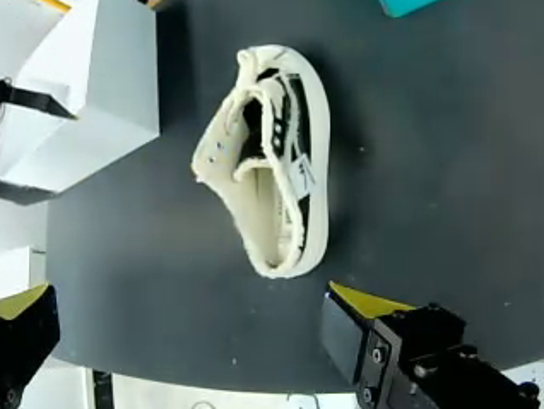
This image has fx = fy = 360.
### Estimate, in the real 3D scene, the distance from the shoe at (271,153) to point (36,171). No need to be exact. Tell me briefly.
Straight line: 0.51 m.

### Find the depth of point (36,171). No need to be exact. Answer in a sentence.
It's 0.57 m away.

### From where the camera stands, is point (65,320) or the shoe at (271,153) closer? Tell me briefly.
The shoe at (271,153).

### Which of these is closer to the viewer: point (207,190) or point (498,185)? Answer in a sentence.
That's point (498,185).

### How far away from the viewer does point (450,216) sit? No need to be exact. Tell me briefly.
About 0.31 m from the camera.

### Is point (409,52) out past 0.8 m from the camera?
No

### What's the range from the camera to point (392,283)? No need to be exact. Tell me briefly.
About 0.33 m from the camera.

